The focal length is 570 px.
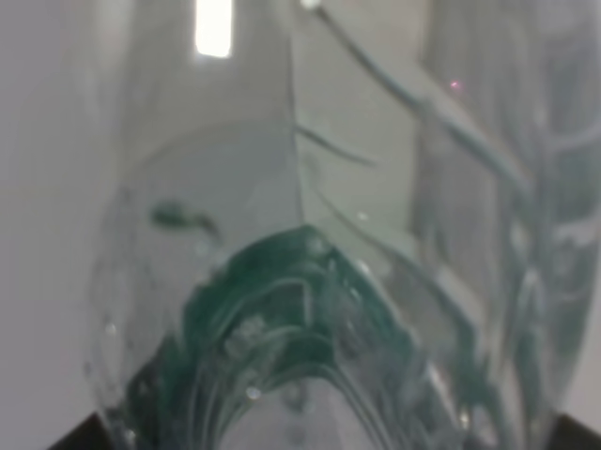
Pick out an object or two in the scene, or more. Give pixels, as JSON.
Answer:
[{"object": "clear bottle", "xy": [311, 281]}]

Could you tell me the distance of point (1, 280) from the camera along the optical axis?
213 mm
